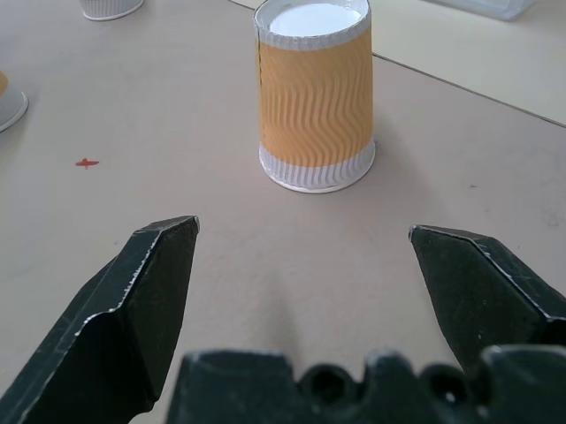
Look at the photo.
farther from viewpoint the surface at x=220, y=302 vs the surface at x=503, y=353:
The surface at x=220, y=302.
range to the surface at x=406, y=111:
9.9 inches.
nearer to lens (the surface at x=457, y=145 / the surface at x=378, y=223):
The surface at x=378, y=223.
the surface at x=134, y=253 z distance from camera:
2.7 inches.
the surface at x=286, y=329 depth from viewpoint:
6.3 inches.
